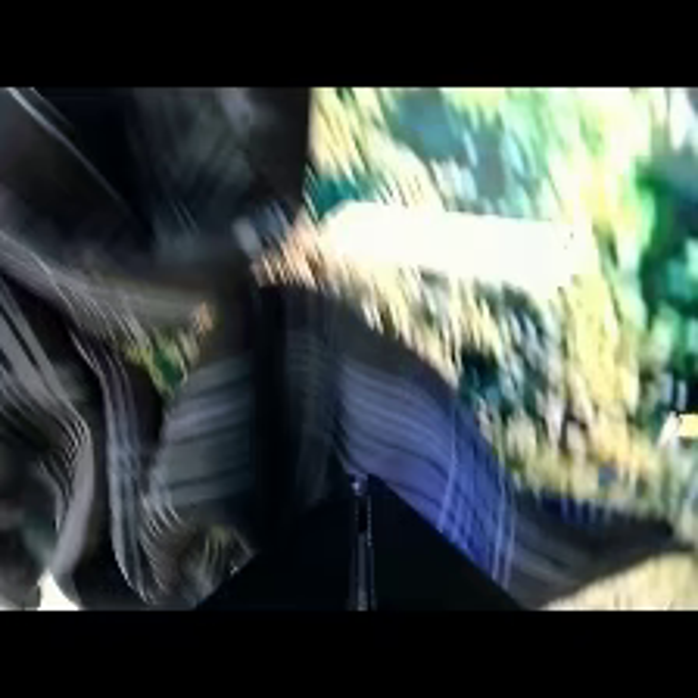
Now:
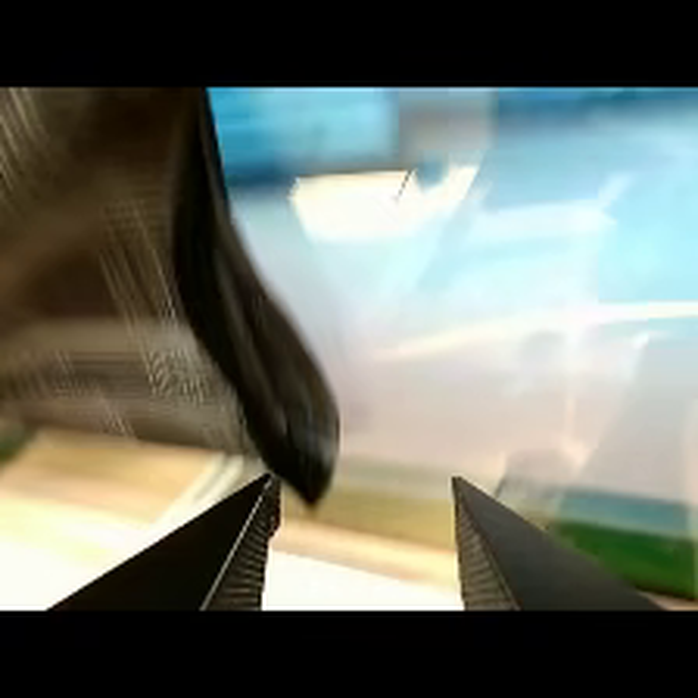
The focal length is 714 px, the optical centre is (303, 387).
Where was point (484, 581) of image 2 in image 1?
on the gripper
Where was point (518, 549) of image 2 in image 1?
on the gripper
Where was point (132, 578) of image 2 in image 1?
on the gripper
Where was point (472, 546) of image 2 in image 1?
on the gripper
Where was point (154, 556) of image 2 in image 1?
on the gripper
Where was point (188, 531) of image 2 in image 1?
on the gripper
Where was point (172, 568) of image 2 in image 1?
on the gripper
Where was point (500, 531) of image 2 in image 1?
on the gripper
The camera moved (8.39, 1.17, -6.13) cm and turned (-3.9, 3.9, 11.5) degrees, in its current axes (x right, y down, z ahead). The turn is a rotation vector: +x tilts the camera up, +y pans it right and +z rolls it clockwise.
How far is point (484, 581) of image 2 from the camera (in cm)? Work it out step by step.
Same point in image 1: it moves with the camera, so can't triangulate
Depth by eye ~ 13.6 cm
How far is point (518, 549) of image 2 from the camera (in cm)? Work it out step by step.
Same point in image 1: it moves with the camera, so can't triangulate
Depth by eye ~ 12.4 cm
